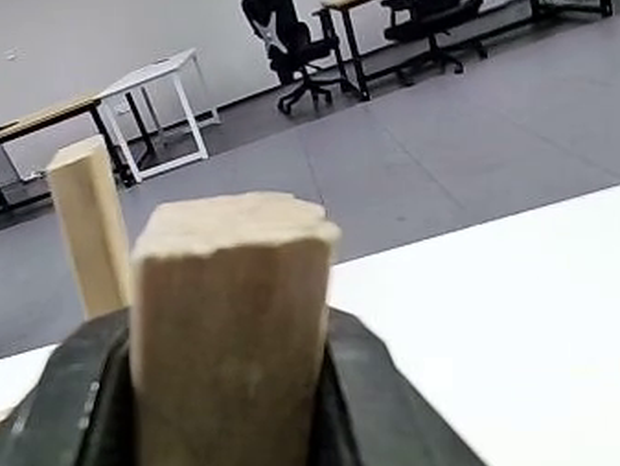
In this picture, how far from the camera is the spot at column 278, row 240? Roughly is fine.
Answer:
6 centimeters
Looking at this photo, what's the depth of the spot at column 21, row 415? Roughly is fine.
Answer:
6 centimeters
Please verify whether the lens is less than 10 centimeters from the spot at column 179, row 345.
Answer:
yes
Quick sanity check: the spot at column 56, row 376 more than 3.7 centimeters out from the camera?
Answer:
yes
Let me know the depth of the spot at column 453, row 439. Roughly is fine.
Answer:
6 centimeters
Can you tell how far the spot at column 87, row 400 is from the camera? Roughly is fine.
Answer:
6 centimeters
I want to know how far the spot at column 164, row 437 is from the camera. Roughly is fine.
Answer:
7 centimeters
